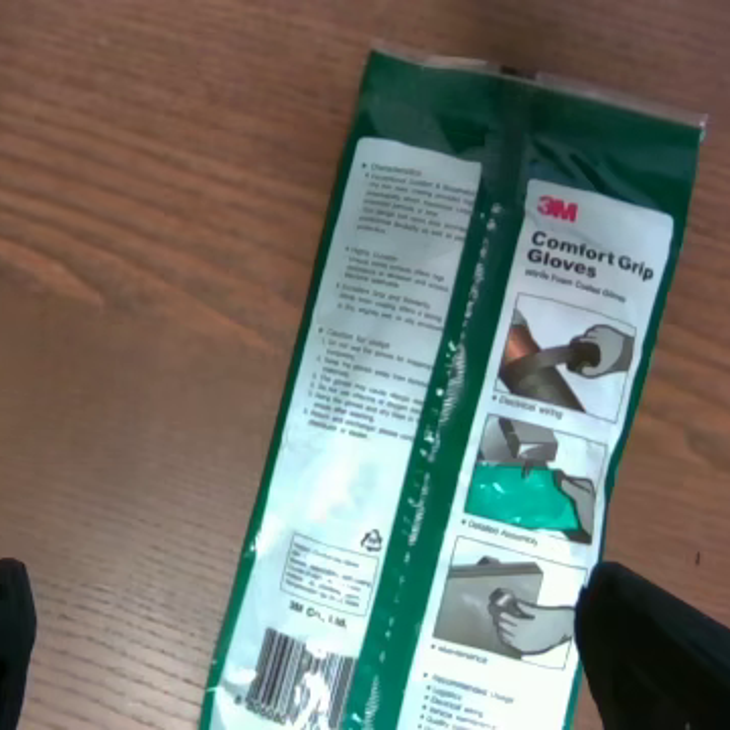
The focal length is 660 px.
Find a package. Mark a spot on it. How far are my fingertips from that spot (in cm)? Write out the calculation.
Where the fingertips would meet: pixel (293, 599), depth ≈ 9.5 cm
Package: pixel (512, 199), depth ≈ 25.6 cm
Ahead = object depth - fingertip depth = 25.6 - 9.5 = 16.1 cm
Right of the fingertips ≈ 8.3 cm
Down from the fingertips ≈ -9.8 cm
Distance = √(ahead² + right² + down²) = √(16.1² + 8.3² + (-9.8)²) = 20.6 cm
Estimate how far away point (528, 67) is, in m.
0.273
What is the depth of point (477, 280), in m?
0.252
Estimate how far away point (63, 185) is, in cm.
27.8
